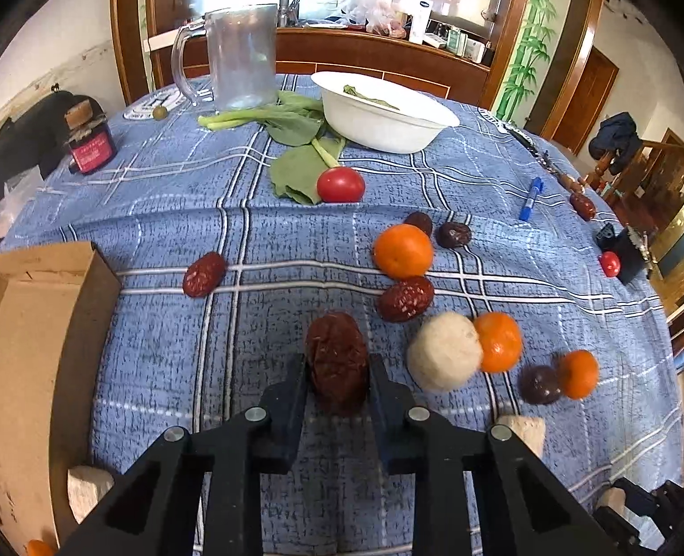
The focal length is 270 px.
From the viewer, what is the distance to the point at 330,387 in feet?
0.33

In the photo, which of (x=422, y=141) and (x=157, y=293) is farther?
(x=422, y=141)

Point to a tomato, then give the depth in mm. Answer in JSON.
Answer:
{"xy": [341, 185], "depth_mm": 176}

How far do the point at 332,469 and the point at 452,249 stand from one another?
0.16 metres

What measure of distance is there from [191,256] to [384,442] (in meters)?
0.15

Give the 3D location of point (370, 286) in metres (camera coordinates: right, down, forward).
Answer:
(0.017, 0.005, 0.157)

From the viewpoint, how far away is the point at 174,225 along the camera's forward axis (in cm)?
16.4

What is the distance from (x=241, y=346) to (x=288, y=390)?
0.05 metres

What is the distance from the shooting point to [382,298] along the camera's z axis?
0.468 feet

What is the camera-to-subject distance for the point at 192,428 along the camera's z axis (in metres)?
0.10

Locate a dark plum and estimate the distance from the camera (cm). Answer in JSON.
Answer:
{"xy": [540, 384], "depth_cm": 11.6}

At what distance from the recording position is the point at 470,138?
31.0cm

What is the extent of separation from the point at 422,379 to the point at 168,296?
0.15m

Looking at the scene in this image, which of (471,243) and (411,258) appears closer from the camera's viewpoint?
(411,258)

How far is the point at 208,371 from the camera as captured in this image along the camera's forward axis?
0.12m

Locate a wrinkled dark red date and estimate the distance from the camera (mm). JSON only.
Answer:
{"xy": [337, 362], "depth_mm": 105}

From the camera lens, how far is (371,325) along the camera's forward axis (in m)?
0.14

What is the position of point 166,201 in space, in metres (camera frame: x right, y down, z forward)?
(-0.116, -0.052, 0.149)

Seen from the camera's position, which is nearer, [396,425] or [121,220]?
[396,425]

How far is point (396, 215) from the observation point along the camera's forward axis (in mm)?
186
